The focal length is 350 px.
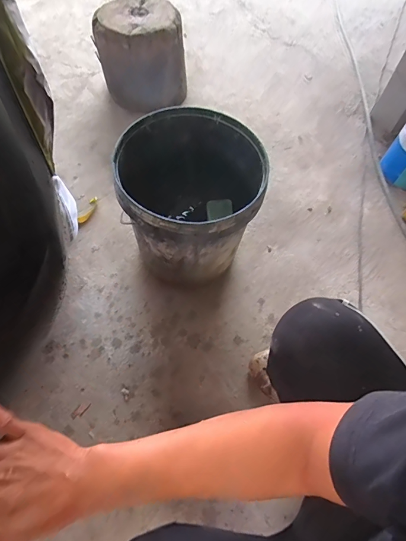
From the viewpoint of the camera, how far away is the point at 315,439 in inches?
12.08

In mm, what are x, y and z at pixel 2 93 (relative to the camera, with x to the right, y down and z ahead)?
(-183, -161, 319)

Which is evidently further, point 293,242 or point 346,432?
point 293,242

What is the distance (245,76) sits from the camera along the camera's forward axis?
51.18 inches

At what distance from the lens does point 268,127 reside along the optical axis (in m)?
1.217

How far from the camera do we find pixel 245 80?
4.242 ft

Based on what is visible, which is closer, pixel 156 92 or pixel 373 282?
pixel 373 282

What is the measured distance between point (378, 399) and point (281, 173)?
929mm

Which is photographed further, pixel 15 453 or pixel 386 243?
pixel 386 243

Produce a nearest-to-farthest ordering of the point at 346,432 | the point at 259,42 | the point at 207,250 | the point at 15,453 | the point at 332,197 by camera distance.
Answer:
the point at 346,432 < the point at 15,453 < the point at 207,250 < the point at 332,197 < the point at 259,42

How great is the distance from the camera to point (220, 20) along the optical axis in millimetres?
1411

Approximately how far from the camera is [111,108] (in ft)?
3.931

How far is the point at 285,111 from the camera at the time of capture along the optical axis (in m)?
1.229

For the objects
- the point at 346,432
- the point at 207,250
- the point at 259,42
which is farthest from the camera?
the point at 259,42

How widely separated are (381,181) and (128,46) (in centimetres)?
87.1

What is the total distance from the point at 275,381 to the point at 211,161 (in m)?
0.525

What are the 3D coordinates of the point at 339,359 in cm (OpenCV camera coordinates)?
(15.7, 10.3, 40.0)

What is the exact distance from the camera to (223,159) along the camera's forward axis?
790mm

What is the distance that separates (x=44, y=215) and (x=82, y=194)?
0.695 meters

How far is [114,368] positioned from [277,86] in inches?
44.27

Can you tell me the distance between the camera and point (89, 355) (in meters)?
0.817

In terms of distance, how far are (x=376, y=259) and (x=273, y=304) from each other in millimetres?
324

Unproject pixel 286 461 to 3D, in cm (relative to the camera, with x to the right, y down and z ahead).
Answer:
(7.5, 17.2, 30.8)
